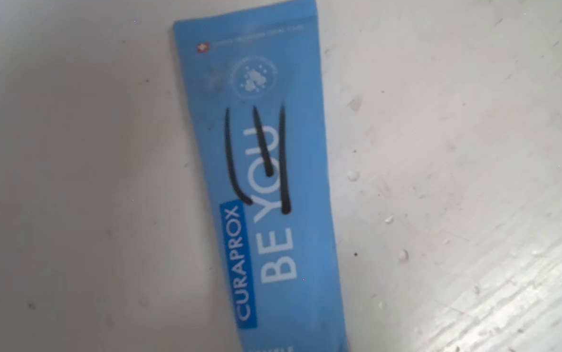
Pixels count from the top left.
Input: Has the ink-marked blue toothpaste tube seen at column 272, row 221 got more than 0.12 m of space between it and the camera?
A. No B. Yes
Output: A
Input: distance from the ink-marked blue toothpaste tube seen at column 272, row 221 to pixel column 513, row 118?
A. 0.12 m B. 0.28 m C. 0.18 m D. 0.08 m
Output: D
Input: What distance is pixel column 52, row 176 from the camera at?
A. 0.04 m B. 0.12 m C. 0.08 m D. 0.06 m
Output: B
Input: Distance of pixel column 549, row 207 relative to pixel column 483, row 214?
A. 0.04 m B. 0.02 m
Output: B
Input: Give me the depth of pixel column 549, row 207.
A. 0.14 m B. 0.09 m
Output: B
Input: what's the real distance pixel column 308, row 283 to pixel column 554, row 324
A. 0.16 m B. 0.08 m
Output: B
